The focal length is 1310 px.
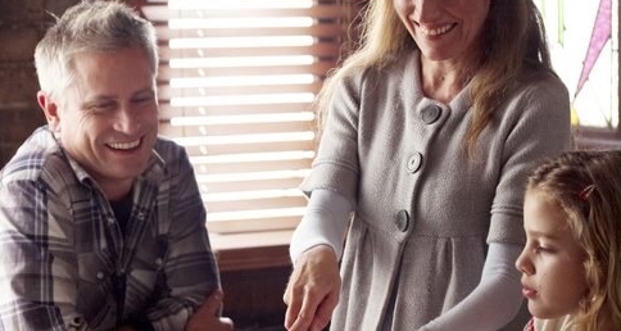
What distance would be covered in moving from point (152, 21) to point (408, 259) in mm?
1637

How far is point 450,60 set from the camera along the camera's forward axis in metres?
1.96

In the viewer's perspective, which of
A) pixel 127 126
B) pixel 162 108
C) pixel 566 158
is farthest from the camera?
pixel 162 108

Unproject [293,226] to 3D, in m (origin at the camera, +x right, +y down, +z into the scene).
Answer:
(-0.05, 0.16, 3.54)

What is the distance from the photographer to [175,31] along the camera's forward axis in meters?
3.41

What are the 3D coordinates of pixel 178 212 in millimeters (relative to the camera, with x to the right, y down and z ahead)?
(-206, 73, 2054)

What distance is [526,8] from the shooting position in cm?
192

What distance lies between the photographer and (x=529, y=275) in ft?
4.93

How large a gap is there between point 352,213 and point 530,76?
0.36m

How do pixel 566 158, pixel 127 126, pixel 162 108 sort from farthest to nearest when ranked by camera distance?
pixel 162 108
pixel 127 126
pixel 566 158

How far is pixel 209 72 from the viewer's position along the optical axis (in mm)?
3446

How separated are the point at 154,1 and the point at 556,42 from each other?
40.1 inches

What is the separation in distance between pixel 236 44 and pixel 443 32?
1.65 metres

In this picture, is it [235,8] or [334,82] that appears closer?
[334,82]

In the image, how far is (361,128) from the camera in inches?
79.3

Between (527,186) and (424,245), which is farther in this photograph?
(424,245)

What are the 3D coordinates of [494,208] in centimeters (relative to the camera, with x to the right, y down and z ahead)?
(25, 6, 181)

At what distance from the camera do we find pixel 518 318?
192 cm

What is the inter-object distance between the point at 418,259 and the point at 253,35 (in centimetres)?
167

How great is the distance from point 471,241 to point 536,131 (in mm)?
189

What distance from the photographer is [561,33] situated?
326 cm

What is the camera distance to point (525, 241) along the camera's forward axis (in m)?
1.76
